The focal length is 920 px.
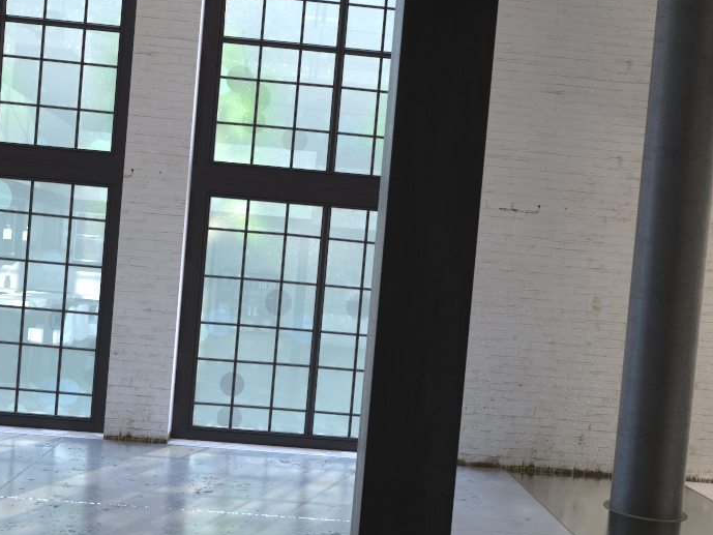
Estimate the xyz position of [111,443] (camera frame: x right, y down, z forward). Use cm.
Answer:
(-209, 150, 772)

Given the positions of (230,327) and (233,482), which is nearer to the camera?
(233,482)

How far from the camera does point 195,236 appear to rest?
8.19 metres

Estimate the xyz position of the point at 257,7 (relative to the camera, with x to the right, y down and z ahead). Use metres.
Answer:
(-0.89, -2.33, 8.28)

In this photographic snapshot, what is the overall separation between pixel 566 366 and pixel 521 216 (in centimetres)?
139

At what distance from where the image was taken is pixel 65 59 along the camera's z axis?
8160mm

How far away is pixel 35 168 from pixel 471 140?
7.22 meters

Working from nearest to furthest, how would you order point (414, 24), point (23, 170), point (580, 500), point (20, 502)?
point (414, 24) < point (20, 502) < point (580, 500) < point (23, 170)

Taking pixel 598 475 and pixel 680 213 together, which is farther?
pixel 598 475

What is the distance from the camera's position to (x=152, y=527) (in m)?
5.47

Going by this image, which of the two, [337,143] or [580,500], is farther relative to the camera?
[337,143]

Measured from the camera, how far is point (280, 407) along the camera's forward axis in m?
8.31

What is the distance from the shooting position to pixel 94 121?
8.18m

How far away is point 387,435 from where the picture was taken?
61.1 inches

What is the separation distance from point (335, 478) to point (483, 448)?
1612 mm

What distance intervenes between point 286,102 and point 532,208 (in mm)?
2392

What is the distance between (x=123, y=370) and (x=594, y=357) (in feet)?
13.6

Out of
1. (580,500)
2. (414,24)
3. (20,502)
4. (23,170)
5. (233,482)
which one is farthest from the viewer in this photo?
(23,170)

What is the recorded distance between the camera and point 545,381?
8166mm

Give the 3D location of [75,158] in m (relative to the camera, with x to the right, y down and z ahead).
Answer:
(-2.50, -0.96, 8.11)

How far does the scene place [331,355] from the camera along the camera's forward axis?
8.35 meters

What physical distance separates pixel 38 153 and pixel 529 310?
15.0ft

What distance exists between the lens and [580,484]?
7745 mm
